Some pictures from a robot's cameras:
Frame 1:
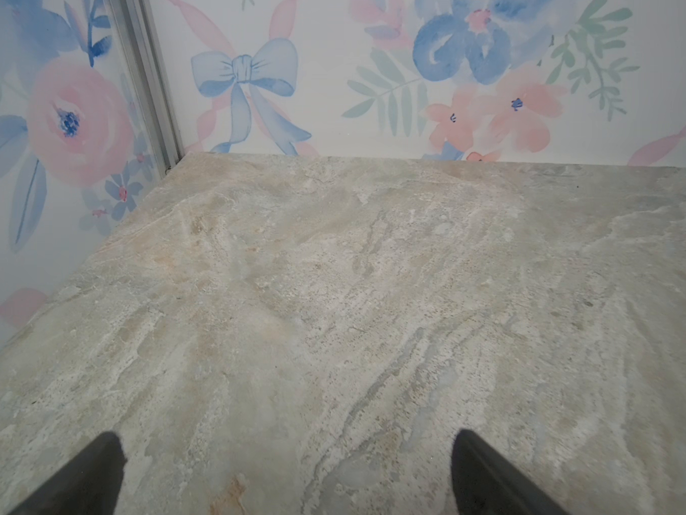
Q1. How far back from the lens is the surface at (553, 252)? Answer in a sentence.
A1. It's about 12.6 inches away.

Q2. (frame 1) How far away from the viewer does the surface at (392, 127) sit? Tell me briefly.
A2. 17.9 inches.

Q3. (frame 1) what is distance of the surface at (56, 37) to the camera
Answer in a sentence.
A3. It's about 11.3 inches away.

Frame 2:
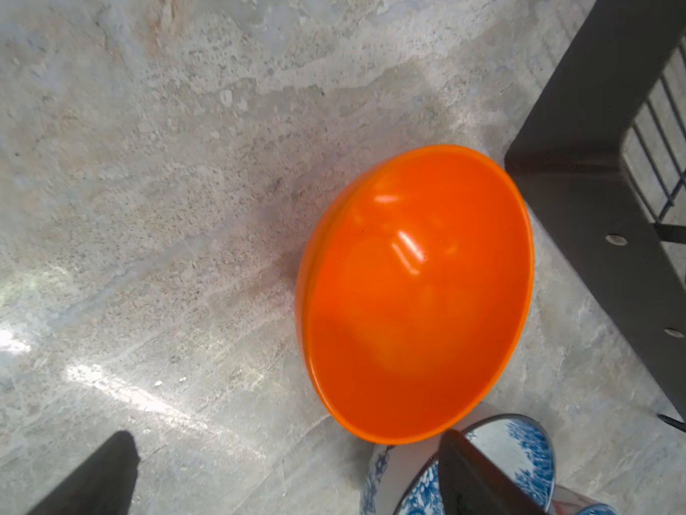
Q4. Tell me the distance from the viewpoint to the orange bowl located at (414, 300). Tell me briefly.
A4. Roughly 7.1 inches from the viewpoint.

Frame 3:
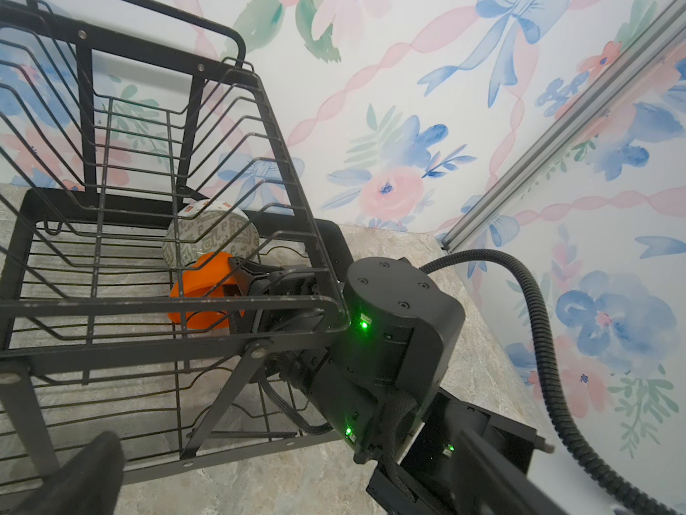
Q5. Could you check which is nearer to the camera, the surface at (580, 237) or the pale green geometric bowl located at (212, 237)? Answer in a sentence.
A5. The pale green geometric bowl located at (212, 237) is closer.

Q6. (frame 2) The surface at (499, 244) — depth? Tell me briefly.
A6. Somewhere near 6.5 inches.

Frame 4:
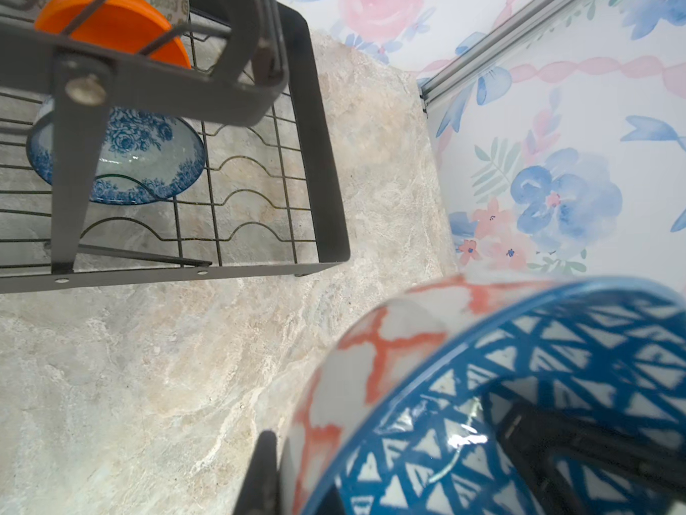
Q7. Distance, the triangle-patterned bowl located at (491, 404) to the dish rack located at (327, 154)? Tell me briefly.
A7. Roughly 11.8 inches.

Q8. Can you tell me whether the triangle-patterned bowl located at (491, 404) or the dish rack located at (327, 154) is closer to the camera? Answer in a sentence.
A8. The triangle-patterned bowl is the nearer one.

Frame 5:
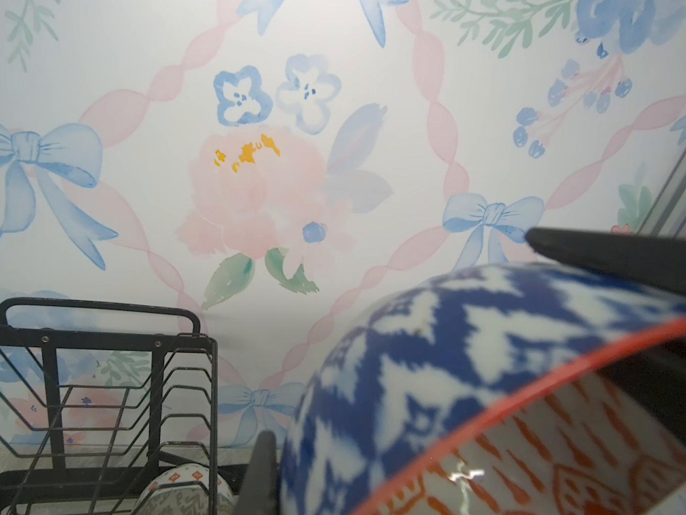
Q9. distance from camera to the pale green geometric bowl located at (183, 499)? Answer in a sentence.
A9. That's 12.1 inches.

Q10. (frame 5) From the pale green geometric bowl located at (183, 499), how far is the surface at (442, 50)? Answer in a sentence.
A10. That's roughly 20.2 inches.

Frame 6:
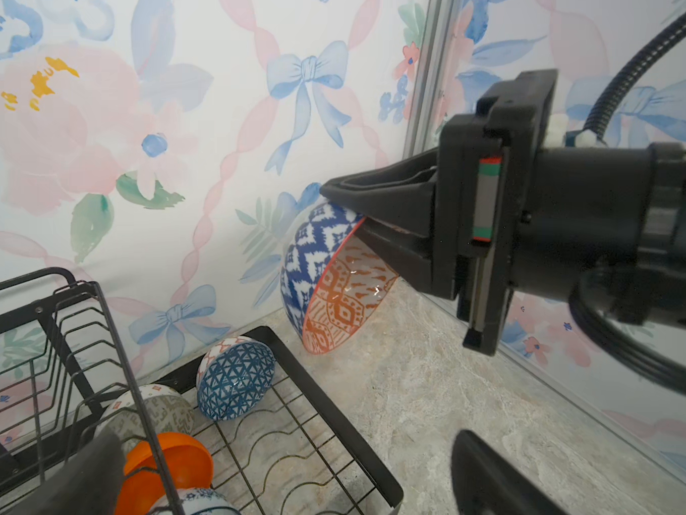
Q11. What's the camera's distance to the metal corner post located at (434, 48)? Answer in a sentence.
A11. That's 23.8 inches.

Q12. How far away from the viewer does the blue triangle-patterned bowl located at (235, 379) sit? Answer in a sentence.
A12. It's 17.4 inches away.

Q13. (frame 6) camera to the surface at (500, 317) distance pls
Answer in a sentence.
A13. That's 6.0 inches.

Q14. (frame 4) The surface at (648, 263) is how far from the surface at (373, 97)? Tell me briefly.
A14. About 17.4 inches, straight-line.

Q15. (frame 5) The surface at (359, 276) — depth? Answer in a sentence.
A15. The surface at (359, 276) sits about 18.7 inches away.

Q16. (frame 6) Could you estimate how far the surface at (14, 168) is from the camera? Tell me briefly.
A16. Close to 12.1 inches.

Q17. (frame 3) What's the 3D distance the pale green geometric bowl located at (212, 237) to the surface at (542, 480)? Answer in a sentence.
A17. My estimate is 13.2 inches.

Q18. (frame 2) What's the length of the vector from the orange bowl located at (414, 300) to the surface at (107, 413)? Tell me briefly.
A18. Looks like 6.0 inches.

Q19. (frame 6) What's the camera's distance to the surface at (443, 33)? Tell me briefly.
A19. Roughly 23.4 inches.

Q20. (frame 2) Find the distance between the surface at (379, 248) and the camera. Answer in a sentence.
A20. Its depth is about 6.7 inches.

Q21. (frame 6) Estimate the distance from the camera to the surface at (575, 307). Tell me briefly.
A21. Around 5.1 inches.

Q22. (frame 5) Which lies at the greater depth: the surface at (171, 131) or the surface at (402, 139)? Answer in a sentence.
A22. The surface at (402, 139) is farther.

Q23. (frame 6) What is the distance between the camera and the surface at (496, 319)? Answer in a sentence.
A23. Its depth is about 6.0 inches.

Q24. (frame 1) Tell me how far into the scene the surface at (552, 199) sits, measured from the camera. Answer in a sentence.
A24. I'd estimate 15.3 inches.

